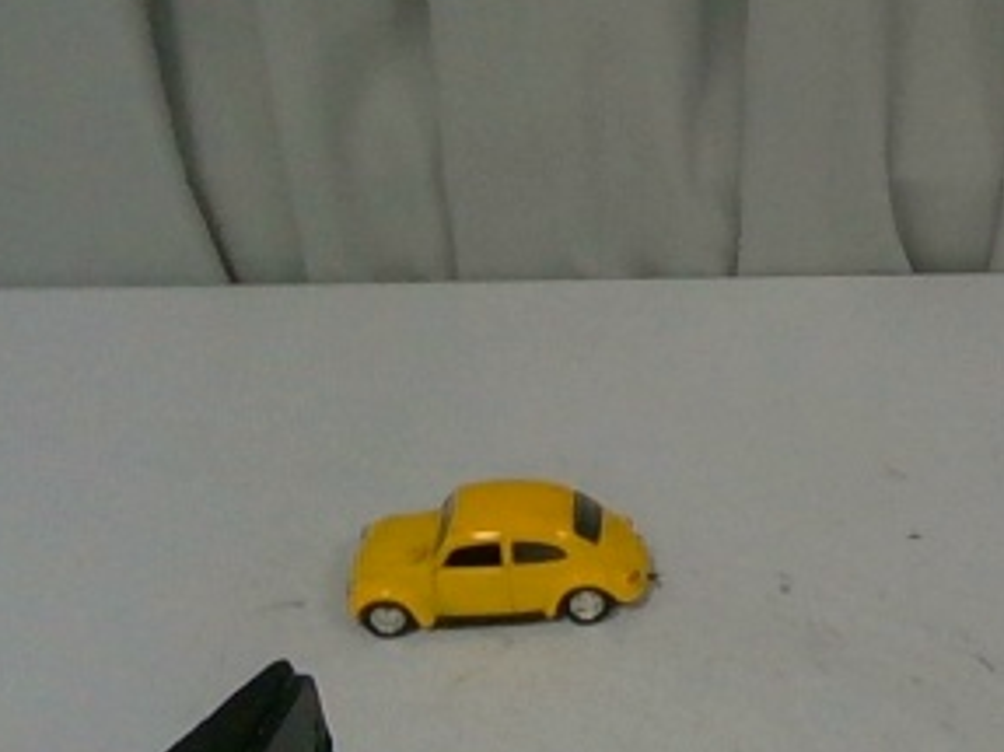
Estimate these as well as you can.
How long is the toy at column 512, row 550 please?
[A] 7 cm [B] 5 cm [C] 10 cm [D] 3 cm
C
What's the toy at column 512, row 550's width?
[A] 11 cm [B] 7 cm [C] 5 cm [D] 3 cm
C
